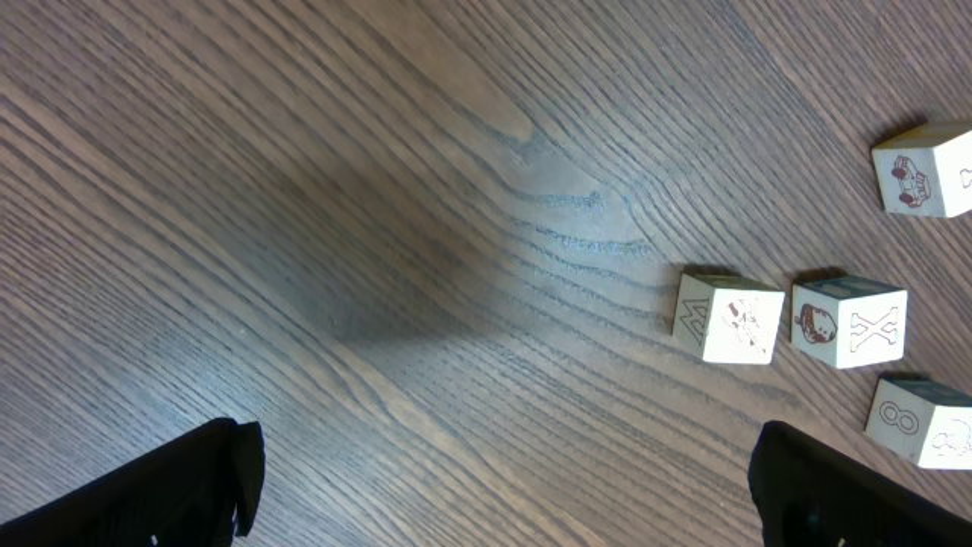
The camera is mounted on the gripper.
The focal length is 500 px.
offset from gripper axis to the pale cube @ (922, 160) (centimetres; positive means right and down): (17.3, -2.8)
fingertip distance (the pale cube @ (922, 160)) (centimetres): 21.4
